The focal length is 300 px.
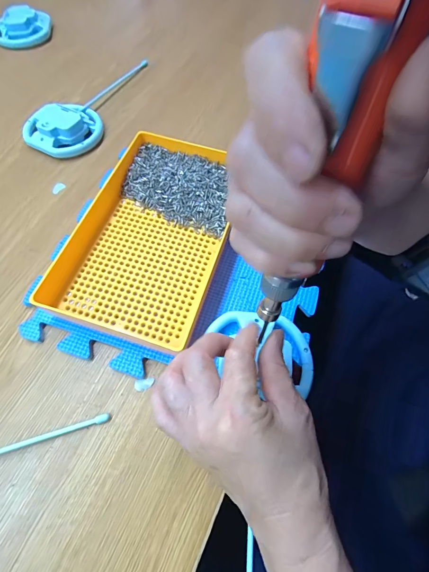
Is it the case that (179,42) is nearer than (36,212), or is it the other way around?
(36,212)

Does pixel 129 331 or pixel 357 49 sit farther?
pixel 129 331

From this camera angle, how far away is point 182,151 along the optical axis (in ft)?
1.236

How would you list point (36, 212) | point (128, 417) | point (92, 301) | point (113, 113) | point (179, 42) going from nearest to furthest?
point (128, 417), point (92, 301), point (36, 212), point (113, 113), point (179, 42)

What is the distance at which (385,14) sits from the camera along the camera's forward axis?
7.2cm

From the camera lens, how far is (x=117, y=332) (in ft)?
0.947

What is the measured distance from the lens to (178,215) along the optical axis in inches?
13.66

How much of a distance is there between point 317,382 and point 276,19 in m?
1.169

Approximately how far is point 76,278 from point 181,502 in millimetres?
227

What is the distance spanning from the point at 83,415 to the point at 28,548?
97 millimetres

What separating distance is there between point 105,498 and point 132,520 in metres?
0.028

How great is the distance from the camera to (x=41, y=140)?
1.343 ft

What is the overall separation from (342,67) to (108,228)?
0.302 meters

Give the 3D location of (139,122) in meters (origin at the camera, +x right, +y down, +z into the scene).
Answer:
(-0.110, -0.238, 0.444)

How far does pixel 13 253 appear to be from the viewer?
0.349 metres

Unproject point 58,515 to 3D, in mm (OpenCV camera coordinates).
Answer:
(-124, 183, 242)

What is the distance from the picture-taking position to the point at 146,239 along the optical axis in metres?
0.337

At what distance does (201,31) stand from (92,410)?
4.172ft

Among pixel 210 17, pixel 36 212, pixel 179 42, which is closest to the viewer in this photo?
pixel 36 212

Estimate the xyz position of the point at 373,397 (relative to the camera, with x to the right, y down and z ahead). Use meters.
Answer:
(0.158, 0.112, 0.303)

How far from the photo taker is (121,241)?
335mm

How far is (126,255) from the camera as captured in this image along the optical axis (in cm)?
32.7

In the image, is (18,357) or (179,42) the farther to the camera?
(179,42)
